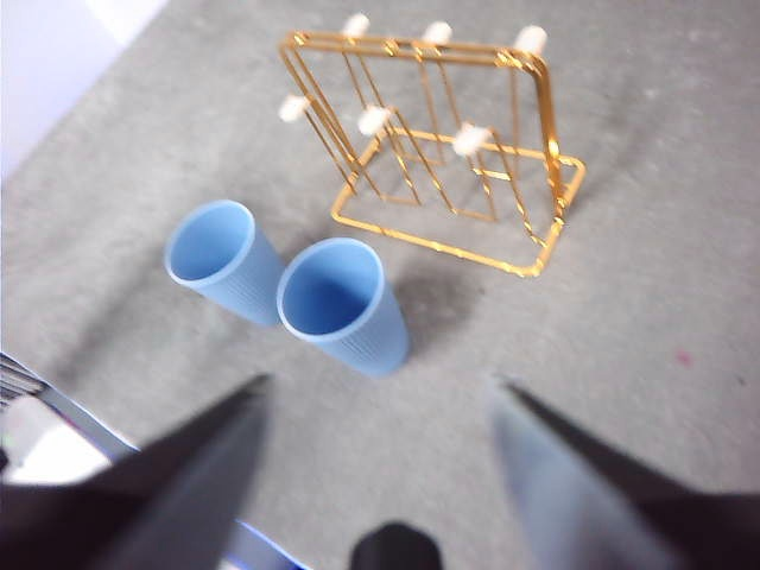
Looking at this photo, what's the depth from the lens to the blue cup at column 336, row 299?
Approx. 44.9 cm.
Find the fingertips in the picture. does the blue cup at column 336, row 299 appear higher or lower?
Higher.
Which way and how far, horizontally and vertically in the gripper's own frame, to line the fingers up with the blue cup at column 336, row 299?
Left: 4.4 cm, down: 10.3 cm.
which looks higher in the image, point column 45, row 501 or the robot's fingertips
The robot's fingertips.
